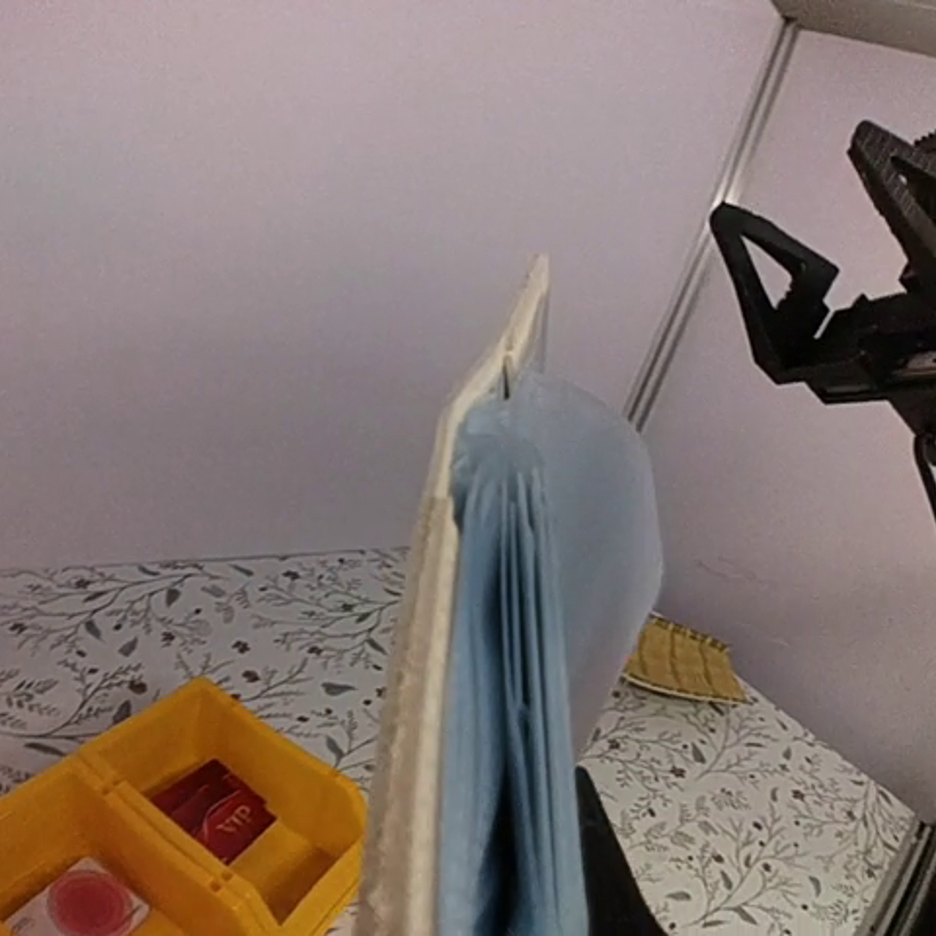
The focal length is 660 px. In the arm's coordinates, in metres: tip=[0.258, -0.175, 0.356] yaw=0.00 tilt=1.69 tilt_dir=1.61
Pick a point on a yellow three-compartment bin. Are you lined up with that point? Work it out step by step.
Yellow three-compartment bin: pixel (36, 827)
Going straight down, the gripper lands: below the picture
Offset right in the picture: about -0.183 m
Offset up in the picture: about 0.124 m
Picture right, in the arm's axes = (cos(yaw), sin(yaw)) = (cos(0.00), sin(0.00)) = (1.000, 0.000)
Picture up, in the arm's axes = (-sin(yaw), cos(yaw)) = (0.000, 1.000)
Move = offset right * picture right + offset up * picture up = -0.183 * (1.000, 0.000) + 0.124 * (0.000, 1.000) = (-0.183, 0.124) m
Target = tip + move = (0.258, -0.175) + (-0.183, 0.124) = (0.075, -0.051) m
Length of the move = sqrt((-0.183)^2 + 0.124^2) = 0.221 m
Lined up (within 0.02 m)? 0.221 >= 0.02, so no
